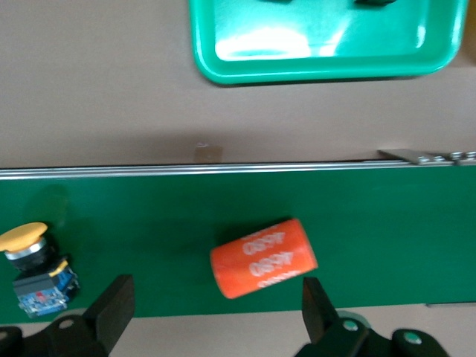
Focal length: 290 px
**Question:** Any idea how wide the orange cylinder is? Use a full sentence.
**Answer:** The span of the orange cylinder from edge to edge is 44 mm.

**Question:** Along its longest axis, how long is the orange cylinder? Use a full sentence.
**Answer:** The actual length of the orange cylinder is close to 82 mm.

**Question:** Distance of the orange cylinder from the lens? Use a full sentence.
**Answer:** The distance from the camera to the orange cylinder is 233 mm.

